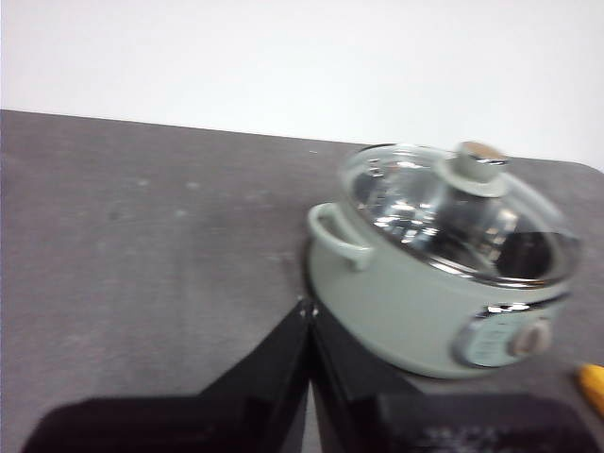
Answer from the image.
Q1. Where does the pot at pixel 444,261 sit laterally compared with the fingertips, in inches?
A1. Right by 4.1 in

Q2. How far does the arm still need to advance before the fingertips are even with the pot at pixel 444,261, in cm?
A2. 18.7 cm

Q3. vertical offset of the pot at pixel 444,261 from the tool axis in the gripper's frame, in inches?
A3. Down by 2.8 in

